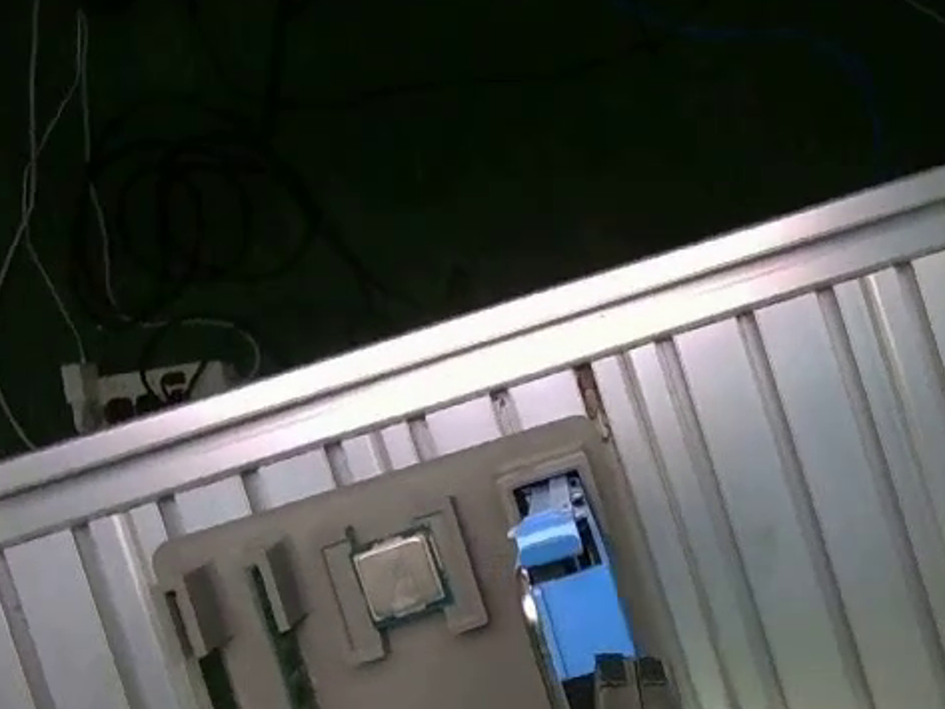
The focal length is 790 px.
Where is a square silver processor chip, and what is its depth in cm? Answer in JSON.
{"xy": [400, 582], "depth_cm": 33.8}
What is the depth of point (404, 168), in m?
1.175
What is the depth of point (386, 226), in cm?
117.4
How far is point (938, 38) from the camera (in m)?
1.226
